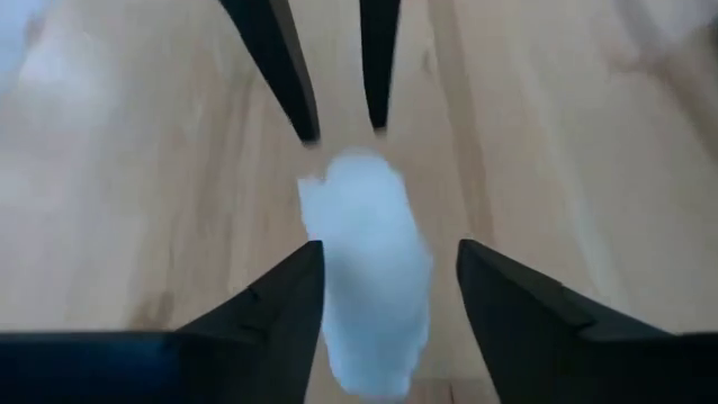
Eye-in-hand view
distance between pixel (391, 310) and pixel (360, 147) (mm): 72
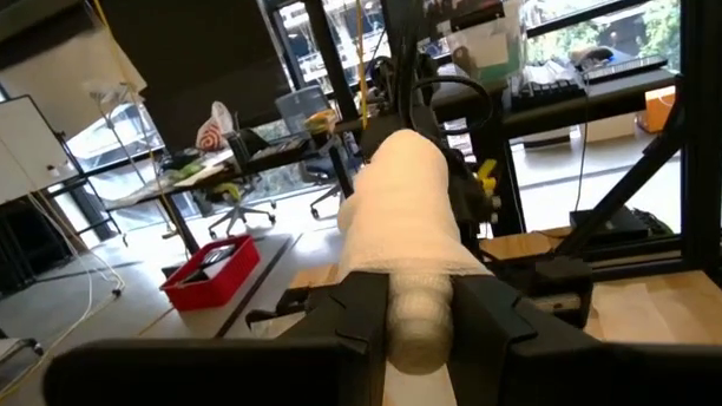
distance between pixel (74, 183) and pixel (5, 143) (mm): 624
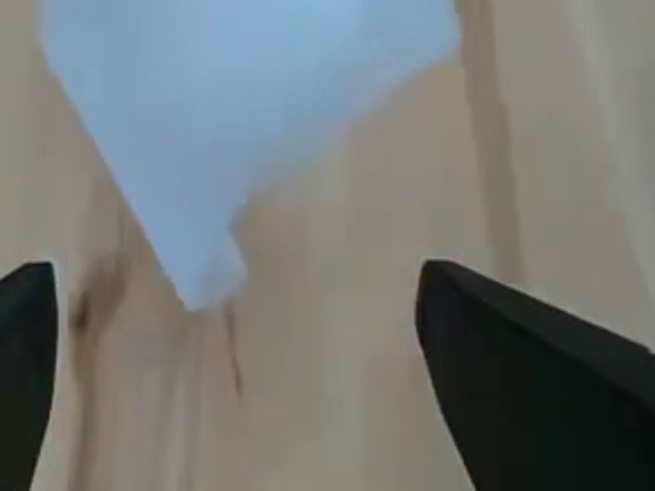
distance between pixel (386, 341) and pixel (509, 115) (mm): 94
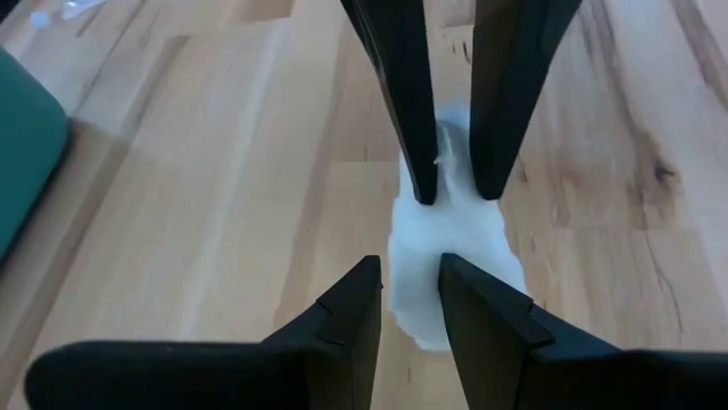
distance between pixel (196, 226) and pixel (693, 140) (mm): 204
